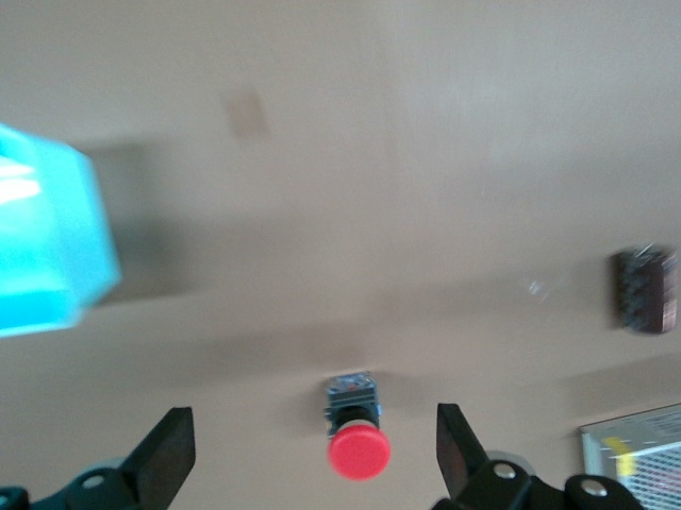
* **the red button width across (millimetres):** 39
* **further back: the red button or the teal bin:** red button
